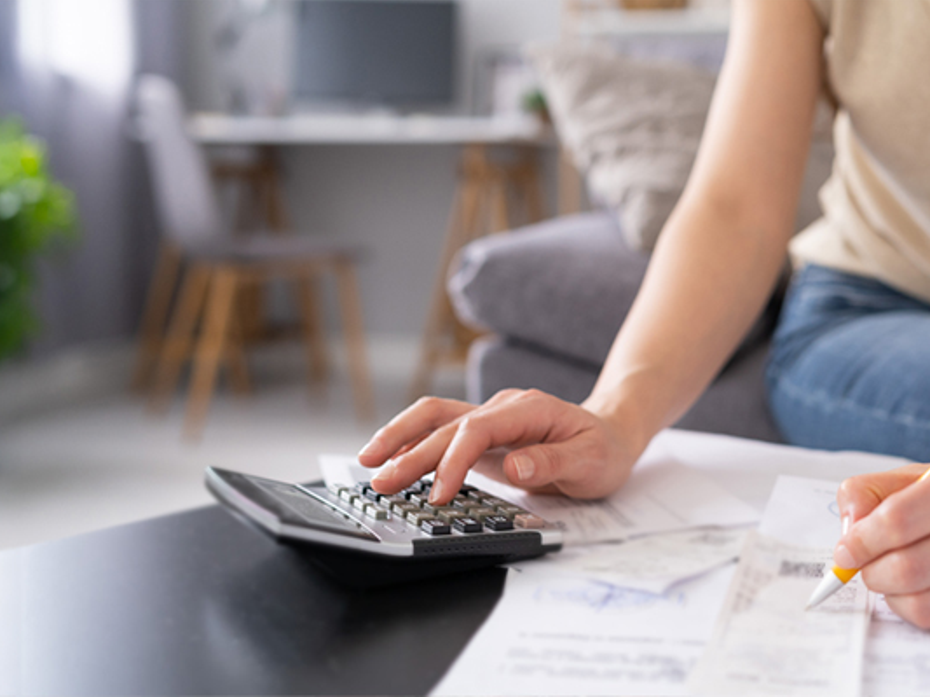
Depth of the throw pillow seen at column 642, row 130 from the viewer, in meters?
1.52 metres.
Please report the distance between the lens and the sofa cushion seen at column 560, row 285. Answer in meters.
1.27 metres.
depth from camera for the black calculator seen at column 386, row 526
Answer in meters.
0.52 metres.
